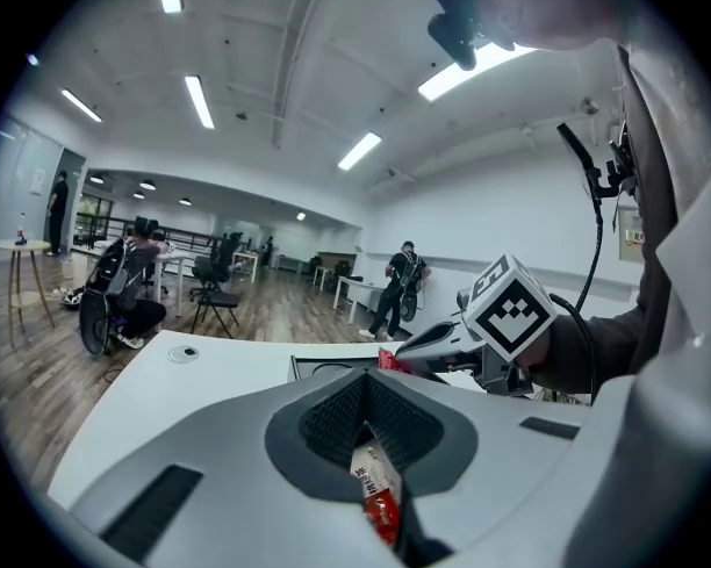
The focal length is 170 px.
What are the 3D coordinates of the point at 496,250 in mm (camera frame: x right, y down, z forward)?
(1767, -425, 1820)

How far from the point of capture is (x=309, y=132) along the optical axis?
2733mm

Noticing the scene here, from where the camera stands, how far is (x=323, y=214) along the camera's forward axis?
407.9 cm

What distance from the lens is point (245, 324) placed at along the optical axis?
199.3cm

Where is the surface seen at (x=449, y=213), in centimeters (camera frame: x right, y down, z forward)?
(148.2, -113.6, 248.2)

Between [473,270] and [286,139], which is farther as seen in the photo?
[286,139]

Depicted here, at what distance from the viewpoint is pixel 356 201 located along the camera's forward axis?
4.384 metres

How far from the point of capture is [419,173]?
2.927m

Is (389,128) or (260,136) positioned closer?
(389,128)

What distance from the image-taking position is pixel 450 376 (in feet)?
1.456

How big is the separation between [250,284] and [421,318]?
3877 millimetres

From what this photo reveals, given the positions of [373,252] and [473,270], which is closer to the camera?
[473,270]

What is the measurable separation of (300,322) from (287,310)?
1.622 feet

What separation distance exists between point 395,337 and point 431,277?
120.0cm

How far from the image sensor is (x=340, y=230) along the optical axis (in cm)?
553.0

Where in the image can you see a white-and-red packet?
(374, 490)

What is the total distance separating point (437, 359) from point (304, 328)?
246.4cm

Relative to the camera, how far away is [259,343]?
0.408 meters
